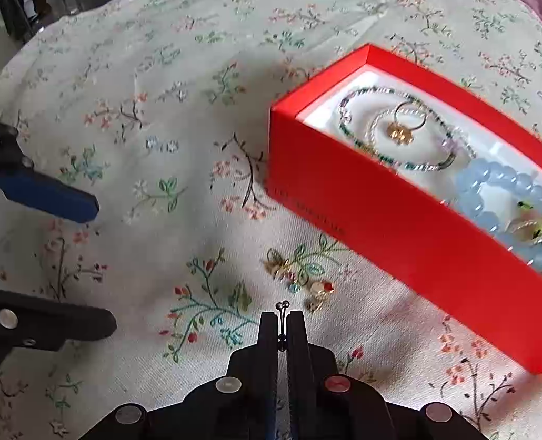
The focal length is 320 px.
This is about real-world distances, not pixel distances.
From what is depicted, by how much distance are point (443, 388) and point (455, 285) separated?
1.89 inches

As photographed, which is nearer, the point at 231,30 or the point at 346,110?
the point at 346,110

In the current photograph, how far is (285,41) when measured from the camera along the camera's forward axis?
0.847ft

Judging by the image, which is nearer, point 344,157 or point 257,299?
point 344,157

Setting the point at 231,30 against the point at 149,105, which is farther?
the point at 231,30

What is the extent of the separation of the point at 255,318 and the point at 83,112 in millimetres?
204

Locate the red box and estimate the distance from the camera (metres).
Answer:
(413, 237), 0.120 metres

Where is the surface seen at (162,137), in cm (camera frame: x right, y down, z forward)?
(-7.0, -5.3, 19.6)

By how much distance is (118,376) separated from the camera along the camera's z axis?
0.12m

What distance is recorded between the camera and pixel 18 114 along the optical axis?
0.714 feet

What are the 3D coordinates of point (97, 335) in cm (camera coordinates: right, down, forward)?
(-7.2, 4.6, 11.3)

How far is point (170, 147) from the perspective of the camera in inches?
7.55

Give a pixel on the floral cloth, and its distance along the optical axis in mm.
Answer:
(156, 90), 221 mm

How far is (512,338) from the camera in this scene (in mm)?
112

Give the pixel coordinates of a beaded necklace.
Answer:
[403,132]

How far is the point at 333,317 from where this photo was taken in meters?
0.14

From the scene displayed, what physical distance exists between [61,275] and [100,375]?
0.06 metres

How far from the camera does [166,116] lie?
0.673 feet

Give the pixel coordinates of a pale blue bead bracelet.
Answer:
(498,190)

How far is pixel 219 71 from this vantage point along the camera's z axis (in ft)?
0.76

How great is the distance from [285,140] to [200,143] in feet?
0.26
